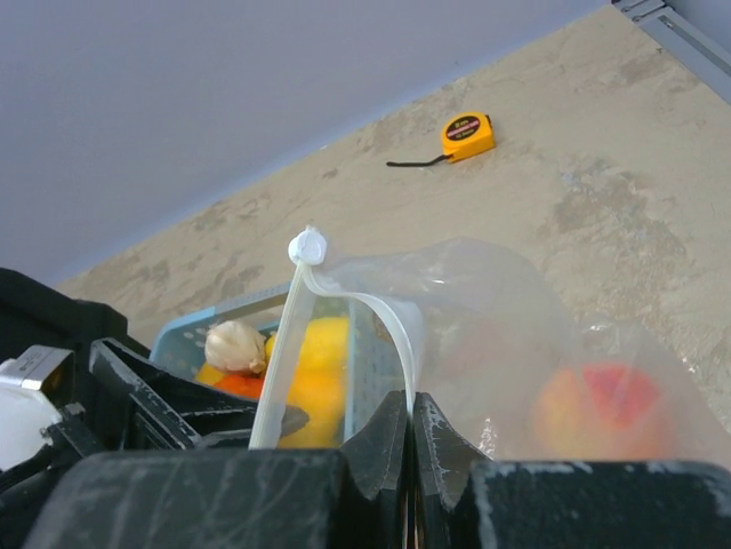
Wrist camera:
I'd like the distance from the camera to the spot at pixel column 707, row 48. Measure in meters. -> 0.484
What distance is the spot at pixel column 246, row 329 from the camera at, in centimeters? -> 42.2
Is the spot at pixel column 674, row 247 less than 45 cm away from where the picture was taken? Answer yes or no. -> yes
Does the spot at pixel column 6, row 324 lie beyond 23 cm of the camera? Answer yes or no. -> yes
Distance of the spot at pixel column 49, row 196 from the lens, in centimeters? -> 75.3
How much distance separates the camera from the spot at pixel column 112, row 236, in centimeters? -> 81.2
